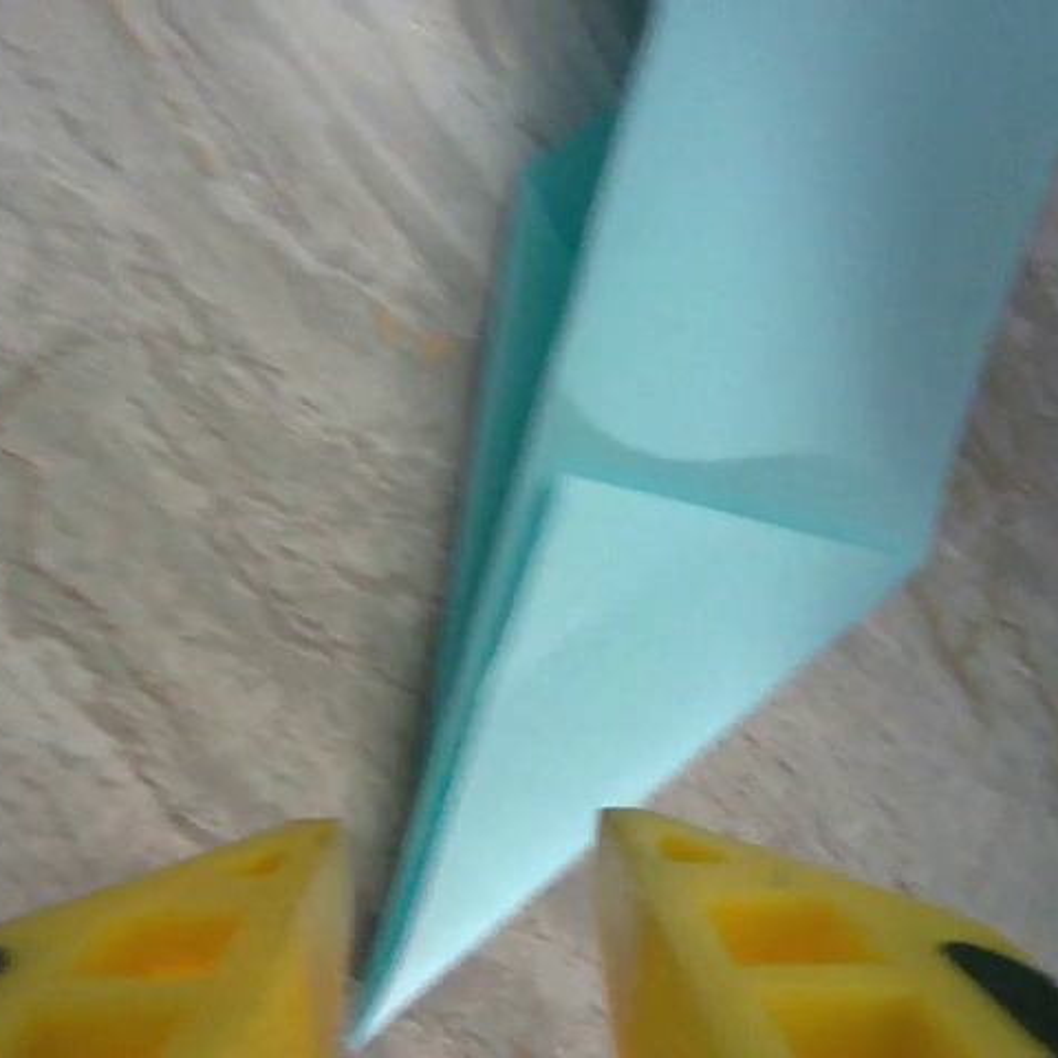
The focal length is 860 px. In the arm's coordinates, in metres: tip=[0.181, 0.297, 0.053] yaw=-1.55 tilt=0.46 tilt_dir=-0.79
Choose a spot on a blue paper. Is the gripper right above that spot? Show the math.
Blue paper: pixel (761, 265)
Where the gripper would land: (380, 731)
Error right in the image: about 0.061 m
Error up in the image: about 0.070 m
Image right, in the arm's axes = (cos(yaw), sin(yaw)) = (cos(-1.55), sin(-1.55)) = (0.021, -1.000)
Image up, in the arm's axes = (-sin(yaw), cos(yaw)) = (1.000, 0.021)
Move = error right * image right + error up * image up = 0.061 * (0.021, -1.000) + 0.070 * (1.000, 0.021) = (0.071, -0.060) m
Target = tip + move = (0.181, 0.297) + (0.071, -0.060) = (0.252, 0.237) m
Length of the move = sqrt(0.071^2 + (-0.060)^2) = 0.093 m
Lined up (within 0.02 m)? 0.093 >= 0.02, so no
